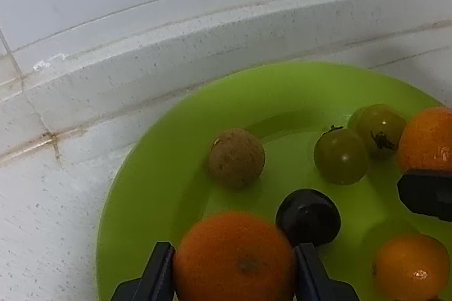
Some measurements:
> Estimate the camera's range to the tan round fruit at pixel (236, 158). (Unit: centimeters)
16.0
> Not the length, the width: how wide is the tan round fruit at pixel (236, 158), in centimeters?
2.7
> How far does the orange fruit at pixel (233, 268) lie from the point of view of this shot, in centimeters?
9.6
